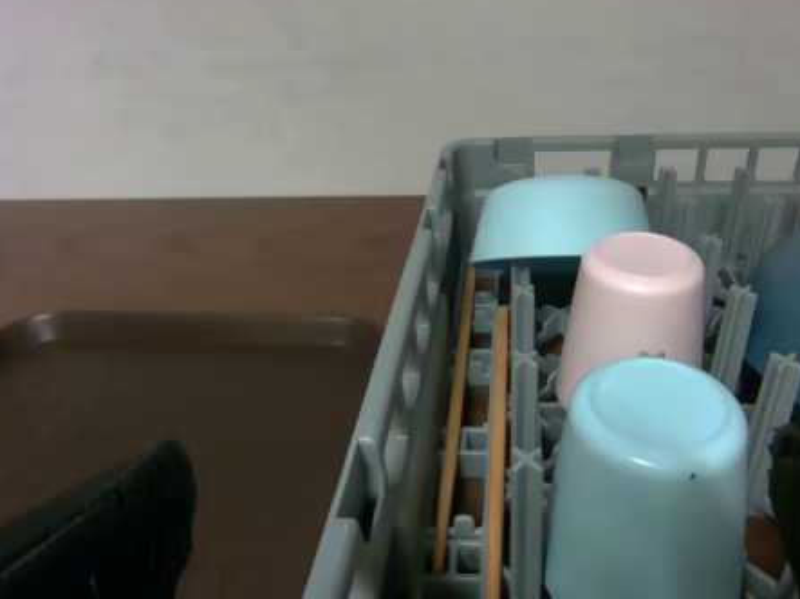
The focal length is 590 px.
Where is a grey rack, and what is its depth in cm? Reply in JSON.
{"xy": [734, 217], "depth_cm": 44.1}
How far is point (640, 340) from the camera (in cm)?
26.2
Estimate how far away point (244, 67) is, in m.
0.58
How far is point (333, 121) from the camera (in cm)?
59.8
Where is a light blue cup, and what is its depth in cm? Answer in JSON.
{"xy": [649, 493], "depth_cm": 17.5}
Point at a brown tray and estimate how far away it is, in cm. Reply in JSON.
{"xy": [83, 385], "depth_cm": 37.9}
